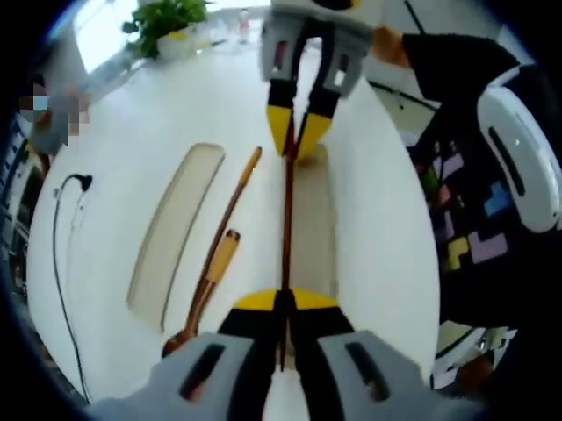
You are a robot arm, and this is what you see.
Work out how far point <391, 100> is from the camera's viewpoint. Answer in centimetres. Leave out the unit.
156.8
Which is closer: point <366, 174>, point <190, 308>?
point <190, 308>
Need to know the nearer one: point <277, 203> or point <295, 54>.
point <295, 54>
Give the depth of point <278, 233> relative to the camera. Answer in centimetres. Leave out the unit.
18.3
Estimate how far from the lens point <342, 238> is. Answer in centimetres. Leave out the unit.
18.4
